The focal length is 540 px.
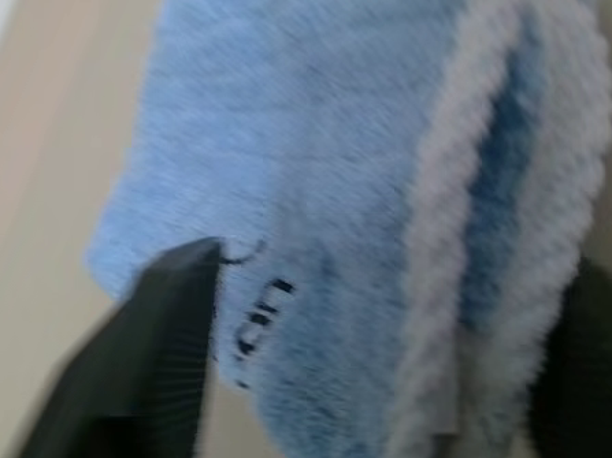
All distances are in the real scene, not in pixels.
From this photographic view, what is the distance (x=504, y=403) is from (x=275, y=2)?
0.10m

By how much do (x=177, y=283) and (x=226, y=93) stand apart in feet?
0.24

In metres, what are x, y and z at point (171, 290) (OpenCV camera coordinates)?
(-0.019, 0.009, 0.077)

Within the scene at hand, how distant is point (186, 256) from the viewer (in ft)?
0.29

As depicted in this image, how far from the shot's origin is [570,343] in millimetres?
66

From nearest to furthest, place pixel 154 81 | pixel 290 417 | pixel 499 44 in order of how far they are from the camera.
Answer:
pixel 499 44 → pixel 290 417 → pixel 154 81

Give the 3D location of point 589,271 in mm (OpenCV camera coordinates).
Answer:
(38, 6, 73)

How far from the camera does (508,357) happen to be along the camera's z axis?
2.72 inches

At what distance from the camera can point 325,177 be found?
0.10 meters

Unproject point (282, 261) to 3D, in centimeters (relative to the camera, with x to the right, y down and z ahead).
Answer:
(-0.5, 0.7, 11.1)

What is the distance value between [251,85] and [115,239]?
0.225 feet

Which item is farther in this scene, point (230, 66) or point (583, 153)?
point (230, 66)

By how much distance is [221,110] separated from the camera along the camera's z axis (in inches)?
5.51

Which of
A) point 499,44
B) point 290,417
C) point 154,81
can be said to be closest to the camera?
point 499,44

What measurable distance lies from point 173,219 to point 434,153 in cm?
9.0

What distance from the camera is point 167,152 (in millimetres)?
150

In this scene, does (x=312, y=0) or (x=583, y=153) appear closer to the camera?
(x=583, y=153)

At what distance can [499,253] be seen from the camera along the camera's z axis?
0.235ft

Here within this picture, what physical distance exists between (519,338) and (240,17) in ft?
0.33

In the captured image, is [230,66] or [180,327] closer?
[180,327]

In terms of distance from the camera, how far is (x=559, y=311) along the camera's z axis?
2.73 inches

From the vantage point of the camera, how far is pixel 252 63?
13.0 centimetres
